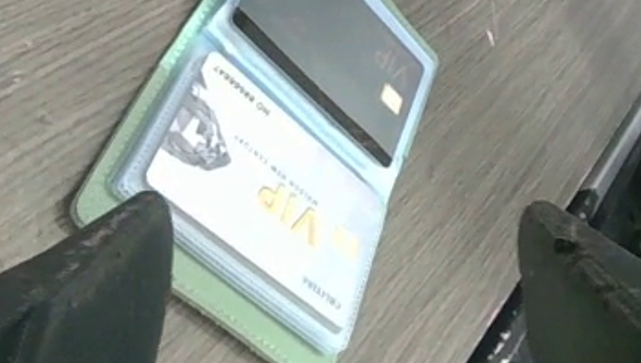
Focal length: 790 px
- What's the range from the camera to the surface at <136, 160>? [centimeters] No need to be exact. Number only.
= 22
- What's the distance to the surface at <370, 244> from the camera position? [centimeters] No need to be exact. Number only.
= 28
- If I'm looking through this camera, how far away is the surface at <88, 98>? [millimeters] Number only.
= 229
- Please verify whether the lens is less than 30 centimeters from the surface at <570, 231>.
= yes
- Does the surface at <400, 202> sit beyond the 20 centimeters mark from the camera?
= yes
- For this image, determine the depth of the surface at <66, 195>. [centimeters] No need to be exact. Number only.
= 22
